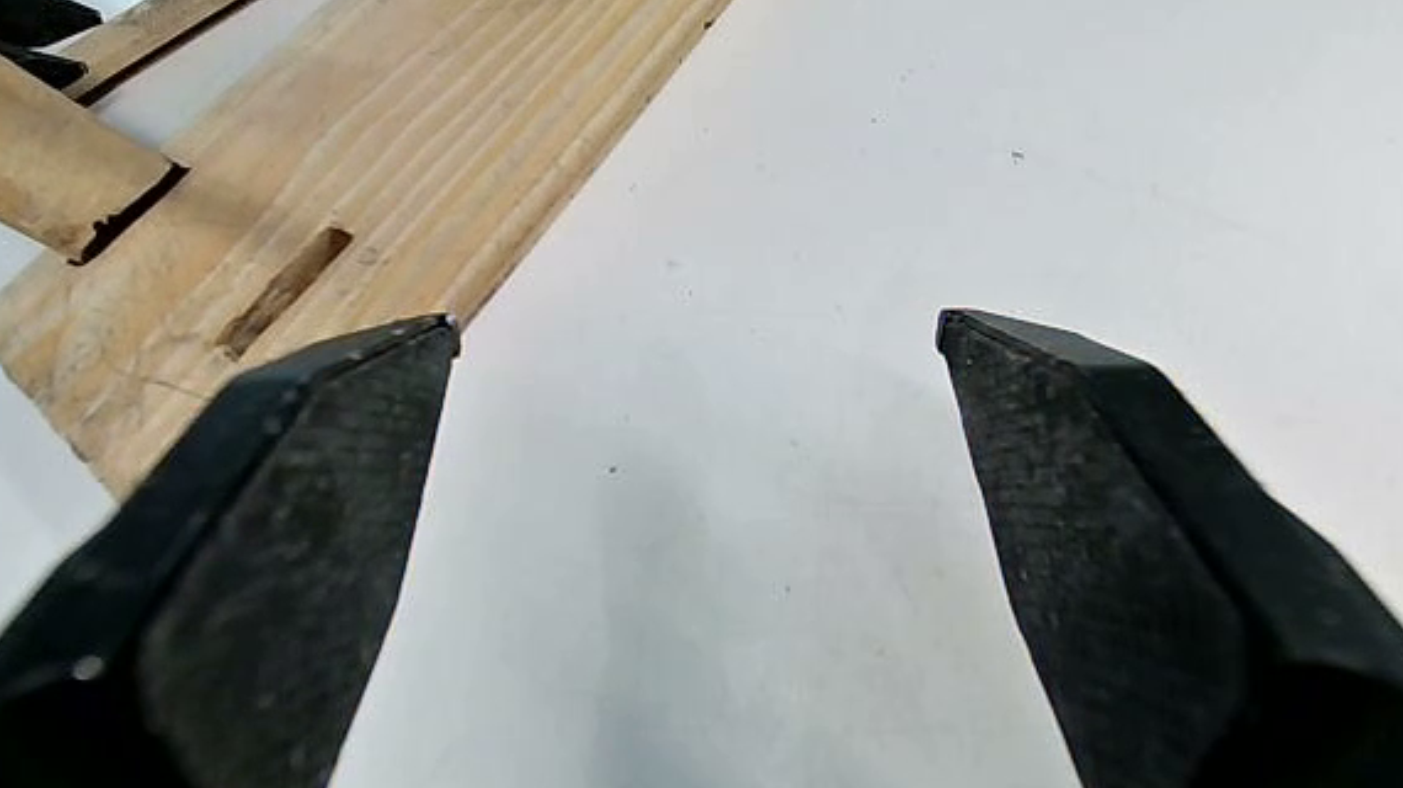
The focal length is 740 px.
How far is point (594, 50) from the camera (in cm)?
20.6
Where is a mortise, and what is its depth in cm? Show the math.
Location: (331, 242)
Endpoints: (223, 349), (344, 229)
Size in pixels = √((344 - 223)² + (349 - 229)²) = 170 px
Actual size ≈ 4.0 cm
Distance from the camera = focal length · actual size / size in pixels = 740 · 4.0 / 170 = 17.4 cm
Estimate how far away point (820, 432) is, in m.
0.134
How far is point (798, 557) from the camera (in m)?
0.122
